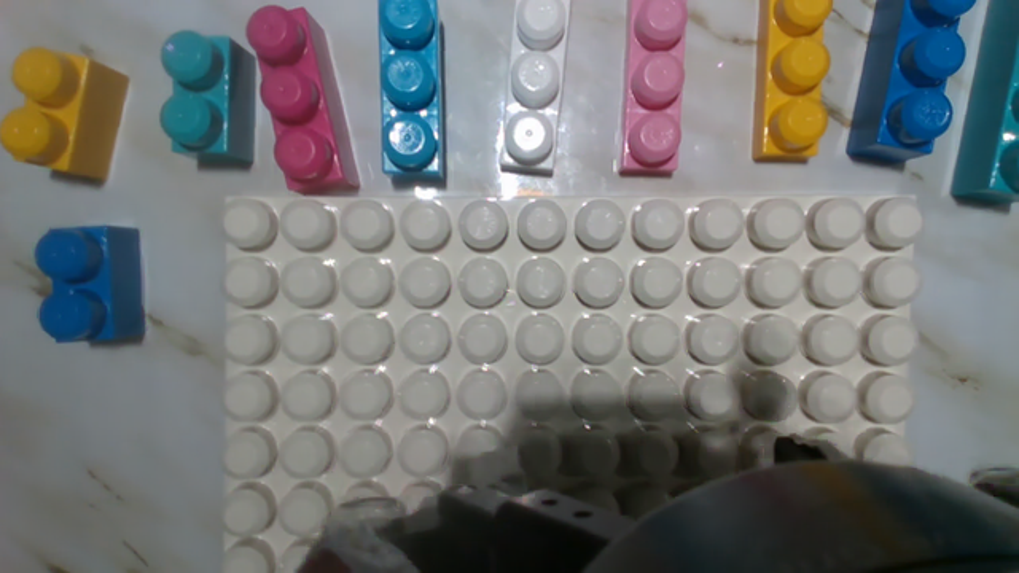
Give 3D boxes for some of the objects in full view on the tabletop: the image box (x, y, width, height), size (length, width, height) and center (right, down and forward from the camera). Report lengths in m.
1. light pink building block: [247, 6, 111, 188]; [0.092, 0.034, 0.056]; [-0.108, -0.096, 0.396] m
2. blue toy building block: [35, 226, 110, 116]; [0.060, 0.033, 0.052]; [-0.226, -0.001, 0.401] m

